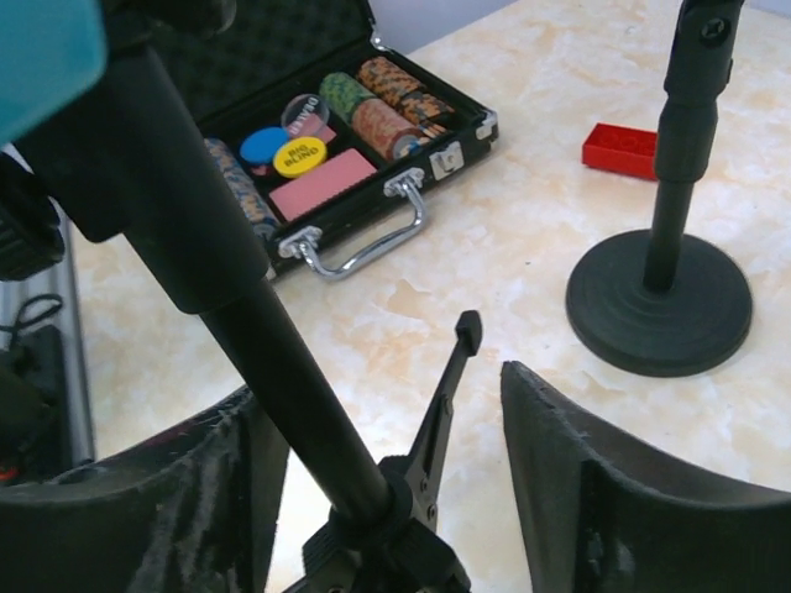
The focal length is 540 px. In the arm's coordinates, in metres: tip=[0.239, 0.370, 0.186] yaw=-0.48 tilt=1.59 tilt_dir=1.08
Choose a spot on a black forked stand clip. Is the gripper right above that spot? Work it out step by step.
Black forked stand clip: pixel (392, 559)
Going straight down, the gripper lands at: (427, 446)
Offset right in the image: about -0.005 m
Offset up in the image: about -0.044 m
Image right, in the arm's axes = (cos(yaw), sin(yaw)) = (cos(-0.48), sin(-0.48)) = (0.887, -0.462)
Image up, in the arm's axes = (-sin(yaw), cos(yaw)) = (0.462, 0.887)
Move = offset right * image right + offset up * image up = -0.005 * (0.887, -0.462) + (-0.044) * (0.462, 0.887) = (-0.025, -0.037) m
Target = tip + move = (0.239, 0.370) + (-0.025, -0.037) = (0.214, 0.333) m
Distance to move = sqrt((-0.025)^2 + (-0.037)^2) = 0.045 m
Lined up (within 0.02 m)? 0.045 >= 0.02, so no
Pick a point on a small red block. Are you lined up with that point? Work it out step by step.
Small red block: pixel (618, 147)
Going straight down, the gripper lands at: (427, 446)
Offset right in the image: about 0.142 m
Offset up in the image: about 0.285 m
Image right, in the arm's axes = (cos(yaw), sin(yaw)) = (cos(-0.48), sin(-0.48)) = (0.887, -0.462)
Image up, in the arm's axes = (-sin(yaw), cos(yaw)) = (0.462, 0.887)
Move = offset right * image right + offset up * image up = 0.142 * (0.887, -0.462) + 0.285 * (0.462, 0.887) = (0.258, 0.187) m
Target = tip + move = (0.239, 0.370) + (0.258, 0.187) = (0.497, 0.557) m
Distance to move = sqrt(0.258^2 + 0.187^2) = 0.319 m
Lined up (within 0.02 m)? 0.319 >= 0.02, so no
